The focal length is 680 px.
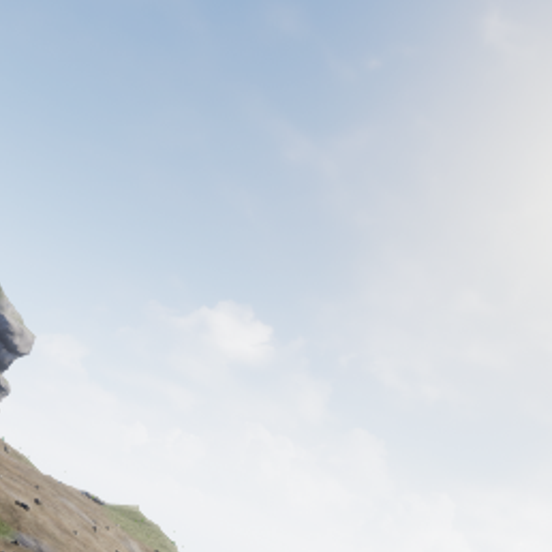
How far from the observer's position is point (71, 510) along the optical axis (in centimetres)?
2440

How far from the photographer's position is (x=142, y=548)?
83.3 ft

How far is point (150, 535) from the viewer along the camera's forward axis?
27.9m

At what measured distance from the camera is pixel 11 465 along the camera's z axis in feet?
87.6
